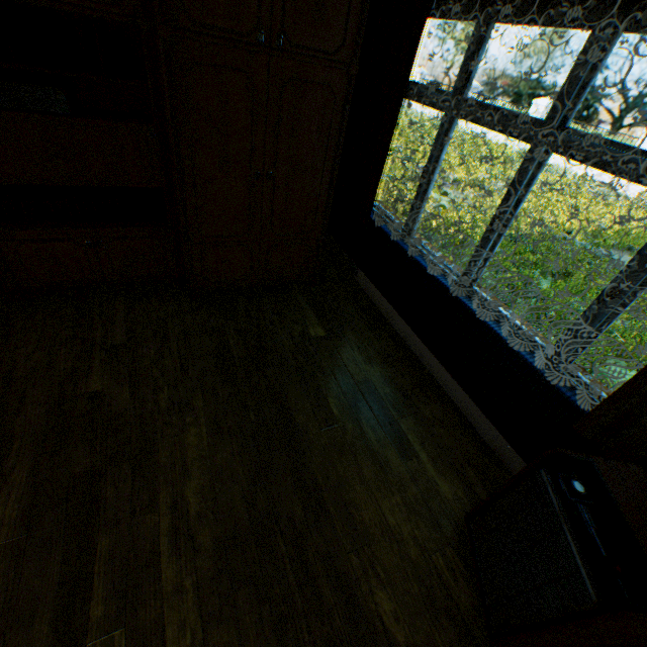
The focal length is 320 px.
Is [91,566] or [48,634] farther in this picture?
[91,566]

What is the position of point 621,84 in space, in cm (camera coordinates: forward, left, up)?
(4584, -4219, 3388)

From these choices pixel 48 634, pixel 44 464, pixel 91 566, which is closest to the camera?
pixel 48 634

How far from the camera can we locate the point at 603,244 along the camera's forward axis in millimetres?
8266

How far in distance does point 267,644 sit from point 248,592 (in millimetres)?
218

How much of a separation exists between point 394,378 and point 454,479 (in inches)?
35.7

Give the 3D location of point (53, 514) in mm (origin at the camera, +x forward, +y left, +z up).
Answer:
(1726, 1442, -1016)

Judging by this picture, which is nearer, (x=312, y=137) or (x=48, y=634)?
(x=48, y=634)

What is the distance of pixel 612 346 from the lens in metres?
4.80

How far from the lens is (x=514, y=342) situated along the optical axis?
228 cm

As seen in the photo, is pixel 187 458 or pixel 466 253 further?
pixel 466 253

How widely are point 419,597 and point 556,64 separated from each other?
69.5m

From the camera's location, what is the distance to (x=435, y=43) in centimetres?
5094

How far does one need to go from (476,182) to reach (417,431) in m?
9.45

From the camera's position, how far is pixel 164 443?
211 centimetres

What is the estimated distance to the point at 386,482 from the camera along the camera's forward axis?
7.10ft

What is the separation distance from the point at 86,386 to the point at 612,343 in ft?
21.0

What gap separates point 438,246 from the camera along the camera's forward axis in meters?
6.39

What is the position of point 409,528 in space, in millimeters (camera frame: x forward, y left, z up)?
(1979, -529, -1252)

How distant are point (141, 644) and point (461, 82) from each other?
3838 mm

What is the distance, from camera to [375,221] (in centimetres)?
349

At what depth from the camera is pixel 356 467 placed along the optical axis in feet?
7.24

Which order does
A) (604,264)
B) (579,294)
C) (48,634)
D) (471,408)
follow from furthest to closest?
(604,264) → (579,294) → (471,408) → (48,634)
